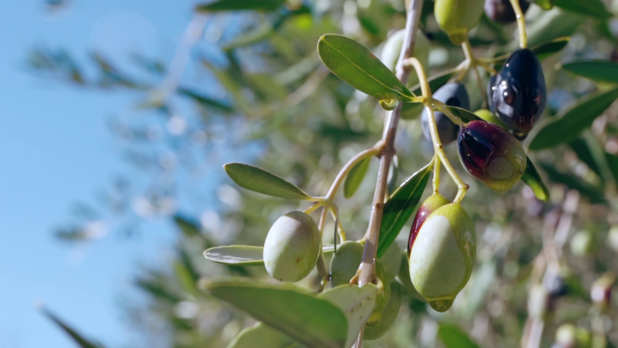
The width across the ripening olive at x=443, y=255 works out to 13 millimetres.
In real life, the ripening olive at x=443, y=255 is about 23 millimetres long.
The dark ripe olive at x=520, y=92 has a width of 14 millimetres.
